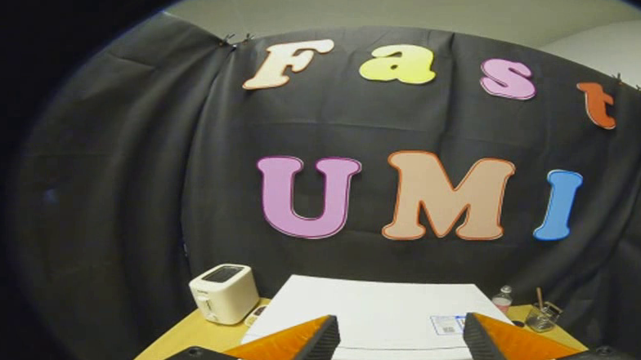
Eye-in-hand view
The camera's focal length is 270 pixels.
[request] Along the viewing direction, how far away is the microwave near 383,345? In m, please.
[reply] 0.282 m
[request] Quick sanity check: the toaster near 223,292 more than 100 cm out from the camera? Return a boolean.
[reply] False
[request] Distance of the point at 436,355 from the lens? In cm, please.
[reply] 24.0 cm
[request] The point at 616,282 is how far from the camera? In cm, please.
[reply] 31.4 cm
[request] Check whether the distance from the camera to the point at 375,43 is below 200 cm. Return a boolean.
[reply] True
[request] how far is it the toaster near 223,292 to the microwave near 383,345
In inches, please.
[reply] 17.7 in
